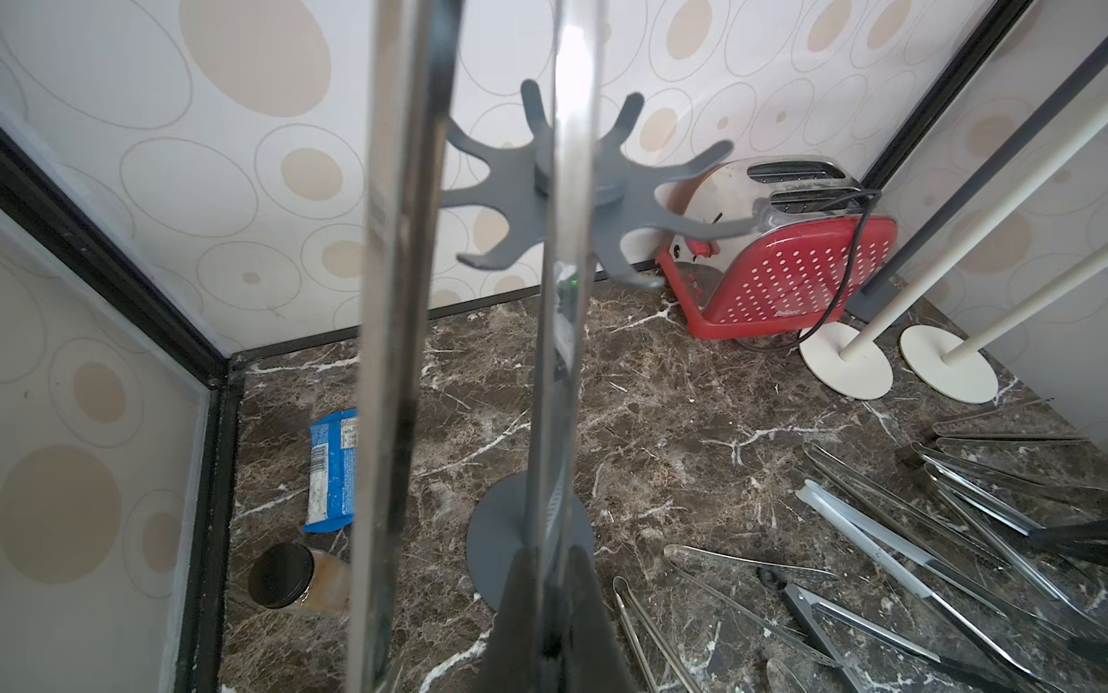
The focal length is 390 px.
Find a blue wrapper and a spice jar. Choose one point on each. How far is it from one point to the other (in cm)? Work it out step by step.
Blue wrapper: pixel (336, 429), depth ≈ 46.5 cm
Spice jar: pixel (298, 578), depth ≈ 30.4 cm
Gap across the image ≈ 9.7 cm
Depth gap = 46.5 - 30.4 = 16.1 cm
Total distance = √(gap across the image² + depth gap²) = √(9.7² + 16.1²) = 18.8 cm
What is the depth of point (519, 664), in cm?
6.1
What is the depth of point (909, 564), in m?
0.445
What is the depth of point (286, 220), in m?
0.449
